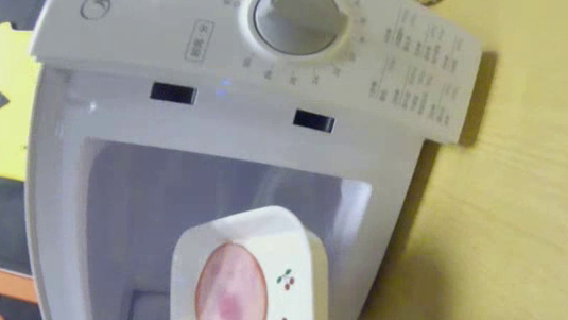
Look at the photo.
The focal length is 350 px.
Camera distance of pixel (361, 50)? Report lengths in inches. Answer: 6.1
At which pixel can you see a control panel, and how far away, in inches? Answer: (259, 33), 5.5 in
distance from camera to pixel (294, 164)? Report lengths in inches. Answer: 7.8
